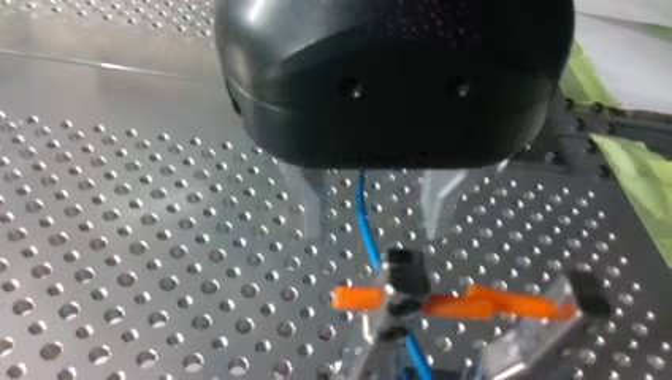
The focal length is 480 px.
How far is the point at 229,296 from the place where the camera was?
24.3 centimetres

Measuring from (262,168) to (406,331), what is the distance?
25.2cm

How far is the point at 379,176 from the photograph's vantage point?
32.3 centimetres

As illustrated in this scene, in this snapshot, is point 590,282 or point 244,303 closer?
point 590,282

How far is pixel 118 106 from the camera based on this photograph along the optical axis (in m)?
0.325

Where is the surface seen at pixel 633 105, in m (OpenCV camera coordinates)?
(0.272, -0.093, 0.451)

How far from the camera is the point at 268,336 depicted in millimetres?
232

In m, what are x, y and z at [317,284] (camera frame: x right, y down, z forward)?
(-0.013, 0.042, 0.257)

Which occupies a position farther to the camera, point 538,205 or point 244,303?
point 538,205

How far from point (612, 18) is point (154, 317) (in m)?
0.630

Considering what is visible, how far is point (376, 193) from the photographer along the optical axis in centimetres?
31.2

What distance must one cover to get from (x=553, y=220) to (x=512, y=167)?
53 millimetres

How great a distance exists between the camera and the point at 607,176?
0.368 metres

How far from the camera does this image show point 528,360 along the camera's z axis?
75 mm

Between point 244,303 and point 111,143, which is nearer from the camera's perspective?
point 244,303

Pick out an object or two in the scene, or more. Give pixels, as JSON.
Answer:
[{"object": "blue cable", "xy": [363, 214]}]

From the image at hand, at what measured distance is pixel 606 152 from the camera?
388 millimetres

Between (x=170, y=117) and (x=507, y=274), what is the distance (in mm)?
240
